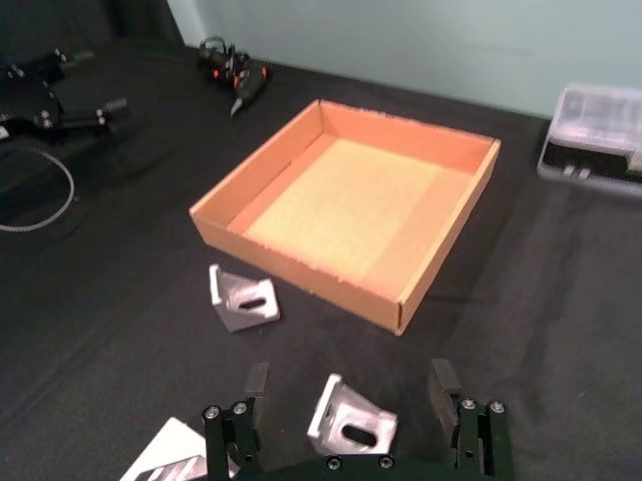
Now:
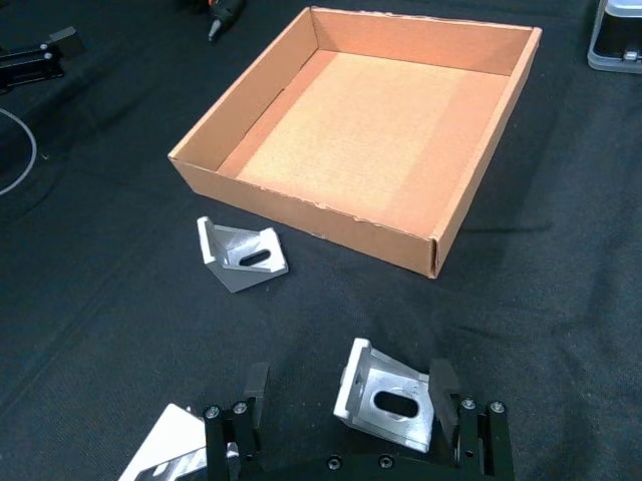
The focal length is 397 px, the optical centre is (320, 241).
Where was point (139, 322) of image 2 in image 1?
[146, 349]
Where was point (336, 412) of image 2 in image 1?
[309, 432]
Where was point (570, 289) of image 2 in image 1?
[508, 353]
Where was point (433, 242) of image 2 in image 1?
[399, 304]
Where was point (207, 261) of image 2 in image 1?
[214, 302]
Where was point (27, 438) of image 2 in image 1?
[33, 444]
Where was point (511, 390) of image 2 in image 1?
hidden
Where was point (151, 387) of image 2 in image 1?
[151, 407]
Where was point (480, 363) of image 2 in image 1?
[432, 407]
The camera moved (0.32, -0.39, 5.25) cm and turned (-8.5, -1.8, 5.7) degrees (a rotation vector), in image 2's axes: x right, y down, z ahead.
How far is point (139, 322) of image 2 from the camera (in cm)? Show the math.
Match in image 1: (146, 349)
Lens distortion: small
Without the rotation = (146, 349) rotated by (8.5, 1.8, -5.7) degrees = (174, 302)
Shift in x = 174 - 139 = 35 px
Pixels from centre = 174 - 320 = -146 px
Depth = (focal length · move right - pixels from centre · move ahead) / shift = (397 · 0.32 - (-146) · 5.25) / 35 = (127.04 - (-766.5)) / 35 = 893.54 / 35 = 25.5 cm
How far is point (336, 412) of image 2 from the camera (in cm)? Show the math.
Match in image 1: (309, 432)
Lens distortion: small
Without the rotation = (309, 432) rotated by (8.5, 1.8, -5.7) degrees = (337, 364)
Shift in y = 364 - 412 = -48 px
Pixels from centre = 364 - 241 = 123 px
Depth = (focal length · move down - pixels from centre · move ahead) / shift = (397 · (-0.39) - 123 · 5.25) / (-48) = (-154.83 - 645.75) / (-48) = -800.58 / (-48) = 16.7 cm
